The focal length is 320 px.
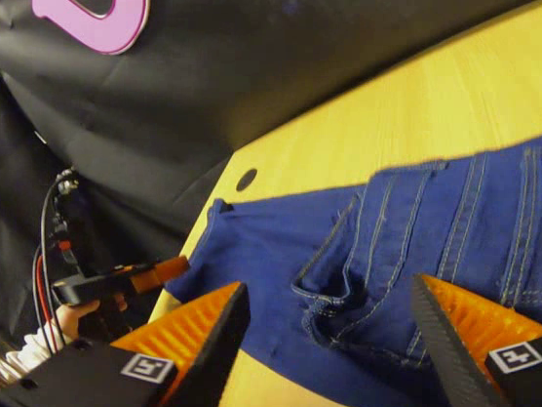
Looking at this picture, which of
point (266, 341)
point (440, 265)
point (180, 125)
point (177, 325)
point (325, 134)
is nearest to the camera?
point (177, 325)

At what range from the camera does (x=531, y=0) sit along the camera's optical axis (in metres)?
0.226

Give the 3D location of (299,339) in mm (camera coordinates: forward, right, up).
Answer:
(225, 17, -120)

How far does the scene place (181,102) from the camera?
0.573 metres

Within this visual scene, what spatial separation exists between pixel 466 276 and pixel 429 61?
0.342 meters

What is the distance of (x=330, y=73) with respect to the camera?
1.457 ft

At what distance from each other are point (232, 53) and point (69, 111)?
548 mm

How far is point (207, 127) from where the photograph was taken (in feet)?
2.033

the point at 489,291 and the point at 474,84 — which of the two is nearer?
the point at 489,291

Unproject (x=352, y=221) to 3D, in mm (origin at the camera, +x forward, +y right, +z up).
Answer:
(261, 68, -18)

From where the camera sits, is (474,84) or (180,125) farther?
(180,125)

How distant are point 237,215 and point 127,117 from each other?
17.18 inches

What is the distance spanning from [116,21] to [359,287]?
1.895ft

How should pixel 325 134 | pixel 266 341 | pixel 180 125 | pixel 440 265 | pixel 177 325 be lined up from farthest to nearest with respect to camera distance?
1. pixel 180 125
2. pixel 325 134
3. pixel 266 341
4. pixel 440 265
5. pixel 177 325

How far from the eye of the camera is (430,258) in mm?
186

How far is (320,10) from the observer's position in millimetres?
347

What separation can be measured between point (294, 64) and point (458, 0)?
27.1 cm

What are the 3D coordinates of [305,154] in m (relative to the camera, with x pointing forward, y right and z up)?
(0.438, 0.048, 0.077)

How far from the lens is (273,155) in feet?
1.688

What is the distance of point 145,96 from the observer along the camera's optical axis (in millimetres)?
576

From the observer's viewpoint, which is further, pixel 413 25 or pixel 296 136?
pixel 296 136

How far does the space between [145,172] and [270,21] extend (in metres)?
0.598

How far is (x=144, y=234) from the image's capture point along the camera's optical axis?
96.8 cm
